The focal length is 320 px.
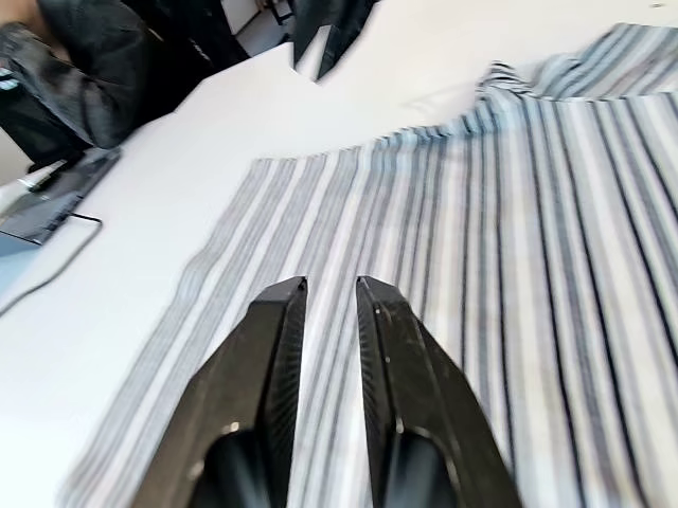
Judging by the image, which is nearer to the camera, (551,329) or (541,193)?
(551,329)

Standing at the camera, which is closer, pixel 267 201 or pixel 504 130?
pixel 504 130

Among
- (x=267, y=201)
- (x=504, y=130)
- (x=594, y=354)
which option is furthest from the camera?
(x=267, y=201)

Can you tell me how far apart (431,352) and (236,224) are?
0.971 feet

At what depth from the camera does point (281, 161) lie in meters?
0.36

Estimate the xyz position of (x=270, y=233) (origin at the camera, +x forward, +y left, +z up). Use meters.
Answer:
(0.289, 0.066, 0.035)

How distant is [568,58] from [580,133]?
0.328 ft

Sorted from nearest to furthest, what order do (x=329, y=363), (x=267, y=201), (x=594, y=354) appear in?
(x=594, y=354) → (x=329, y=363) → (x=267, y=201)

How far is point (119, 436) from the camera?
0.724 feet

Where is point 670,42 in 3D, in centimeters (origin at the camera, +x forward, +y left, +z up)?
(22.1, -23.5, 16.5)

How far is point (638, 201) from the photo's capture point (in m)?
0.16

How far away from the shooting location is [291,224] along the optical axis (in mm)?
282

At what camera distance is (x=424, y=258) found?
197 mm

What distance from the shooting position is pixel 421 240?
0.681 ft

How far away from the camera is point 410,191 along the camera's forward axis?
0.790ft

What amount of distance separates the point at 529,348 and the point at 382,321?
106 millimetres

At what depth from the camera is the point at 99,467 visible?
21.3 cm

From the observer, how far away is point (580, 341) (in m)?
0.14

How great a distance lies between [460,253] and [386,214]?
6.9cm

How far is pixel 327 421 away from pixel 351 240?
0.12 metres

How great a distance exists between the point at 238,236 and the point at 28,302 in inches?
14.92

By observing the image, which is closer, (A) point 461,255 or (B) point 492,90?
(A) point 461,255

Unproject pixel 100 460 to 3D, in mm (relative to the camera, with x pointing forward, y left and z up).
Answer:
(216, 165, -128)
